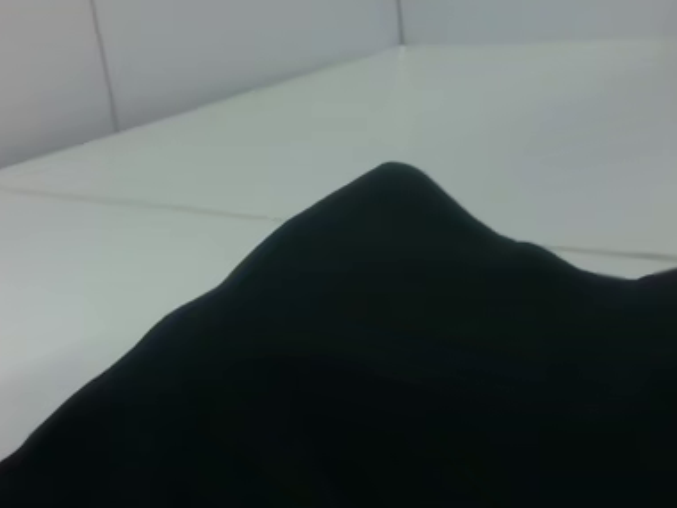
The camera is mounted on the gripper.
In terms of depth, which comes first from the camera: pixel 277,209 or pixel 180,59? pixel 277,209
Pixel 120,350 — depth? (in cm) Number only. 45.7
Between pixel 223,275 and pixel 4,189, which is at greater depth? pixel 4,189
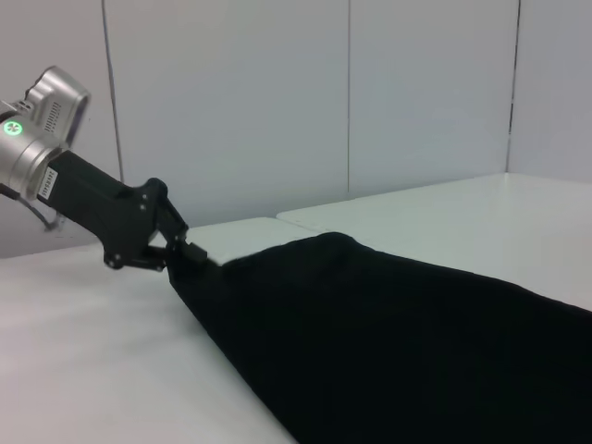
In terms of depth, which comes first from the camera: pixel 440,204 or pixel 442,324? pixel 442,324
The shirt at pixel 398,343 — depth? (in cm) Number only. 41.8
Between pixel 201,129 and pixel 14,140, which is at greater depth? pixel 201,129
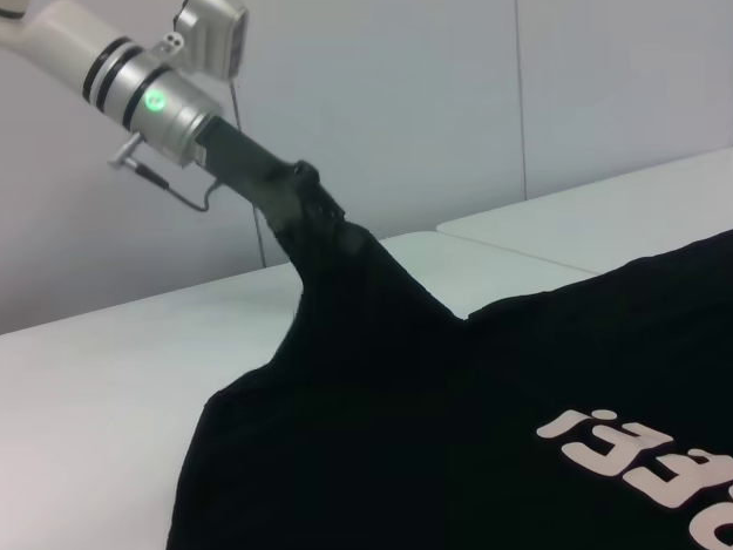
In terms of depth, which comes first from the camera: pixel 321,96 or pixel 696,164? pixel 321,96
Pixel 93,477 — depth? (in cm) Number only. 42.8
Between the pale wall at pixel 463,100 and pixel 157,494, which is at greater depth? pale wall at pixel 463,100
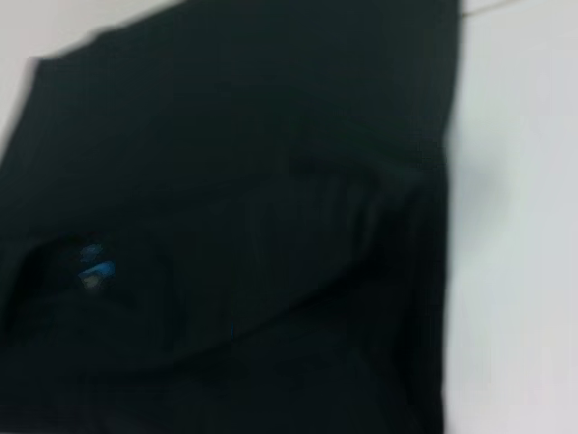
In terms of depth, which comes first from the camera: the shirt at pixel 252,225 or pixel 124,113? shirt at pixel 252,225
Pixel 525,29 — depth? (in cm) Number only. 33.2
Between pixel 490,135 and pixel 86,401, which is at greater depth? pixel 86,401
